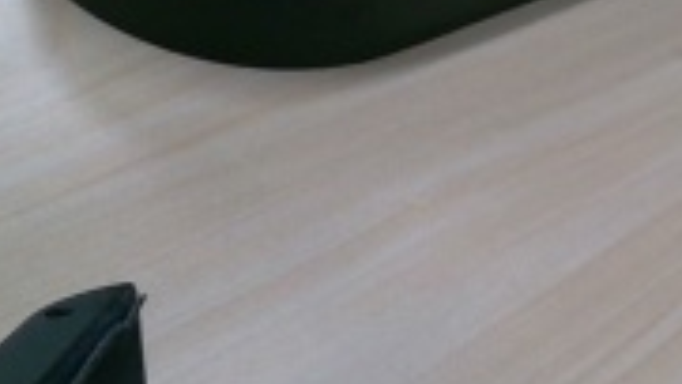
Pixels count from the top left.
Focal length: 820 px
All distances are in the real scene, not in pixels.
Now find how far the spot at (552, 186) is from the spot at (148, 69).
Approx. 4.5 in.
I need to know: is the spot at (310, 224) over 4 in from the camera?
Yes.
I'd like to know which is nearer the camera: the spot at (243, 265) or the spot at (552, 186).
The spot at (243, 265).
Find the distance between the spot at (612, 276) and the camera.
Approx. 8.2 in.
I'm wondering how far the spot at (243, 265) is from the spot at (612, 276).
Approx. 3.7 in.
For this image, determine the depth of the spot at (619, 178).
Approx. 9.2 in.
